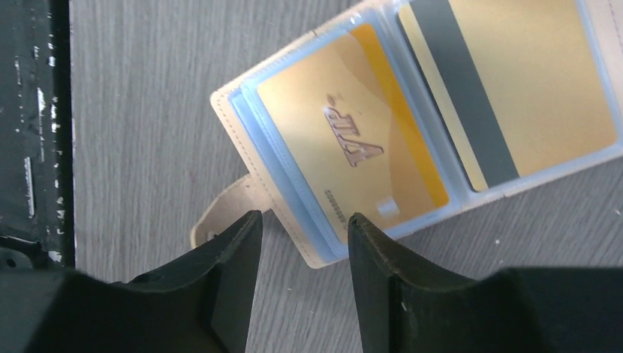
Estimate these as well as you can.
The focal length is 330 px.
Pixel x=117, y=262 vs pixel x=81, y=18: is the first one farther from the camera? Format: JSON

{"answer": true}

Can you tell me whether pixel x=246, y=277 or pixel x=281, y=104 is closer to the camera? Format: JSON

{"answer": "pixel x=246, y=277"}

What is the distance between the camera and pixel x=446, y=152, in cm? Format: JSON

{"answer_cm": 13.9}

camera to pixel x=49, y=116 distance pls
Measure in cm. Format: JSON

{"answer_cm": 16.9}

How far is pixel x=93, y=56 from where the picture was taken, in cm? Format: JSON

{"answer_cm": 15.6}

